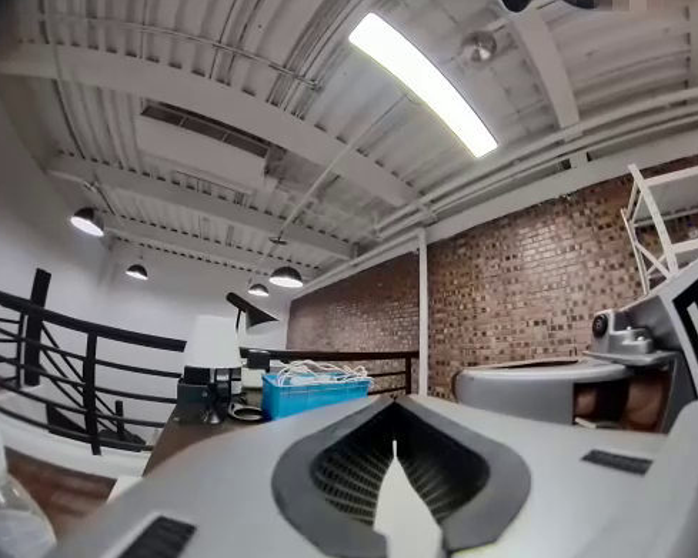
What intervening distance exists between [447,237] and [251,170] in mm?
2223

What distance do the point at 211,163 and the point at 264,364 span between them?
1961mm

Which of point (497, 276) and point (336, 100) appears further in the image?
point (497, 276)

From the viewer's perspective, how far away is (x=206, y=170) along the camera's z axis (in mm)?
2026

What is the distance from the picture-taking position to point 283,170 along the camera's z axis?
2357 mm

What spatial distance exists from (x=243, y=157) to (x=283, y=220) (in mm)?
1513

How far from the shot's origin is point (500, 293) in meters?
1.687

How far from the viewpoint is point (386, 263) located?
314.5 centimetres

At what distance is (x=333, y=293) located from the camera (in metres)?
4.187

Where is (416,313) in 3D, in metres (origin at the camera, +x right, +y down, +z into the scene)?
(0.795, 0.408, 2.450)

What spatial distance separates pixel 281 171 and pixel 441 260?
6.974 feet

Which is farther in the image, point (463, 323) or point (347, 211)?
point (347, 211)

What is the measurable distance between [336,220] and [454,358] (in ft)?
8.015

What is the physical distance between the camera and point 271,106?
5.105 ft

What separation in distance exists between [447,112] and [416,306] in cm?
198.8

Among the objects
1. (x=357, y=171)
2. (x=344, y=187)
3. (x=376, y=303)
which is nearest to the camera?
(x=357, y=171)

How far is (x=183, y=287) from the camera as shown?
4.159 metres

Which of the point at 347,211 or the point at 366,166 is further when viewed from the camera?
the point at 347,211

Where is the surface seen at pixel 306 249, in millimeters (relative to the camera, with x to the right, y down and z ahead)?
(-838, -587, 4211)

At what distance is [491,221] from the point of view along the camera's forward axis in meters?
1.911

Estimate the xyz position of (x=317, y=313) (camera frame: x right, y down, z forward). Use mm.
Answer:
(-672, 722, 4542)

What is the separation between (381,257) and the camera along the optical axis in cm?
324.3

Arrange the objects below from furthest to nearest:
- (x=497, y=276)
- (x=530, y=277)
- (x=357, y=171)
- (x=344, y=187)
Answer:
(x=344, y=187) > (x=357, y=171) > (x=497, y=276) > (x=530, y=277)
